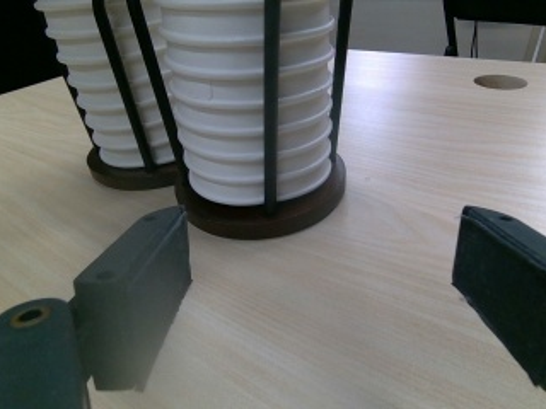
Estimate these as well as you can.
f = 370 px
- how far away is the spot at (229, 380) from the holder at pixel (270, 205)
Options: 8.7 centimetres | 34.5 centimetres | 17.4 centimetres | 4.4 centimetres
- 8.7 centimetres
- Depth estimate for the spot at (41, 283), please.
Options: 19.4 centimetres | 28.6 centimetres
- 19.4 centimetres
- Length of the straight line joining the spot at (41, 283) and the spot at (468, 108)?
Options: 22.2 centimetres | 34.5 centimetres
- 34.5 centimetres
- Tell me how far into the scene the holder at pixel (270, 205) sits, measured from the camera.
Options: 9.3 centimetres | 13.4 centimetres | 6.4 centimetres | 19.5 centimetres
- 19.5 centimetres
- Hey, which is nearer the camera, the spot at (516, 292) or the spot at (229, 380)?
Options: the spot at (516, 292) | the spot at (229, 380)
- the spot at (516, 292)
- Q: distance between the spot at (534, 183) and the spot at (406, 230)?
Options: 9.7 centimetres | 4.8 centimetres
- 9.7 centimetres
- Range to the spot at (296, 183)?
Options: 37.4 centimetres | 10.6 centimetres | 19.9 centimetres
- 19.9 centimetres
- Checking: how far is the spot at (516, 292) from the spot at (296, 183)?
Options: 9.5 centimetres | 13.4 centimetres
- 13.4 centimetres
